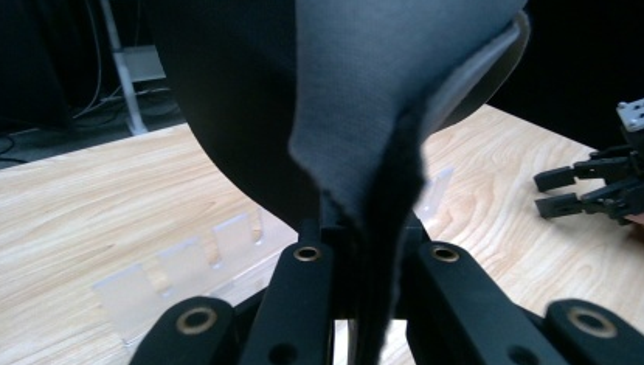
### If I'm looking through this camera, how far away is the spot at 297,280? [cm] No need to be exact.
7 centimetres

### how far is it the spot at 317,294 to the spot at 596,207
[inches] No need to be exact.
19 inches

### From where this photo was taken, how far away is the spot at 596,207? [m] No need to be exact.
0.41 metres

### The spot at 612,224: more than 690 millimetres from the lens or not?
no

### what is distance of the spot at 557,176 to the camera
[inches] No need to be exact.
19 inches

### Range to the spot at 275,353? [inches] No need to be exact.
2 inches

